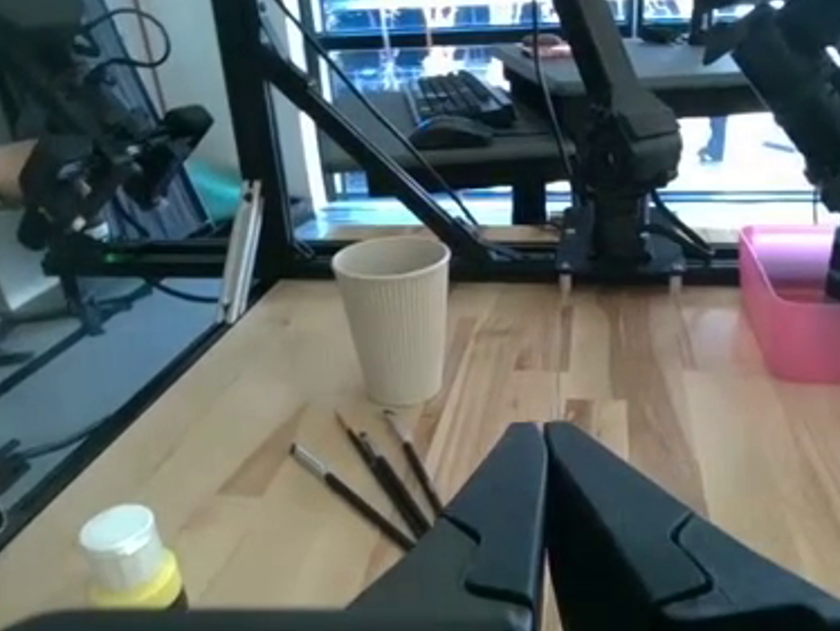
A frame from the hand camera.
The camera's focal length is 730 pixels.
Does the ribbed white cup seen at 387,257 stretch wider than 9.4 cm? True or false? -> false
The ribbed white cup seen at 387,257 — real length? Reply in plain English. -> Roughly 12.3 cm.
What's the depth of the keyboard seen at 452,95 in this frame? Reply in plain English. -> Roughly 122.4 cm from the viewpoint.
